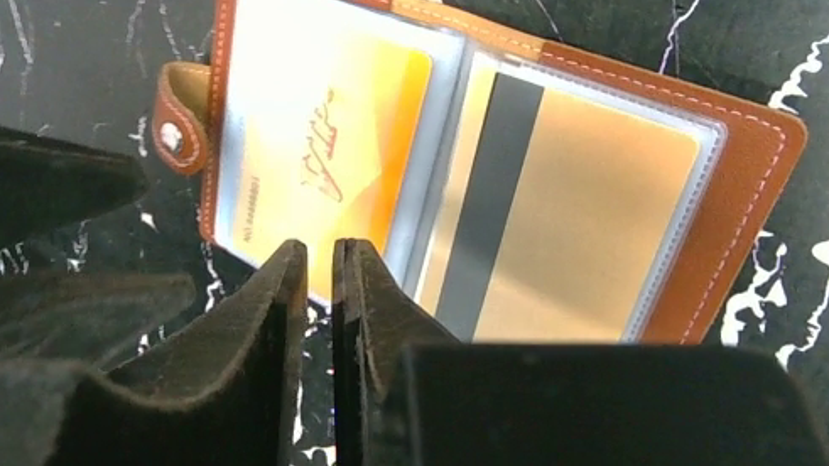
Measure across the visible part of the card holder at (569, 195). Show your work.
Real size ≈ 16.5 cm
Opposite edges: (161, 79), (740, 263)
Size in pixels = √((740 − 161)² + (263 − 79)²) = 608 px
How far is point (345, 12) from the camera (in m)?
0.18
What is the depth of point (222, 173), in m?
0.22
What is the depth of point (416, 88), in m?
0.17
